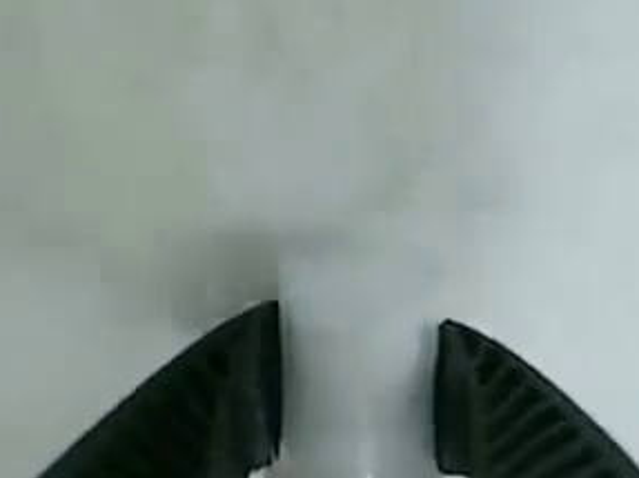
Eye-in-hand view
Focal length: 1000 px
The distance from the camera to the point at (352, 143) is 6 inches.
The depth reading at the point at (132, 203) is 6 inches.
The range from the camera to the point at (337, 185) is 6 inches.
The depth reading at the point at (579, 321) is 6 inches.
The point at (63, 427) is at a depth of 6 inches.
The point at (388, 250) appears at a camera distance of 6 inches.
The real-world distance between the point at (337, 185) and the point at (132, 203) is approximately 1 inch.
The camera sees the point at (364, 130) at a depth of 6 inches.
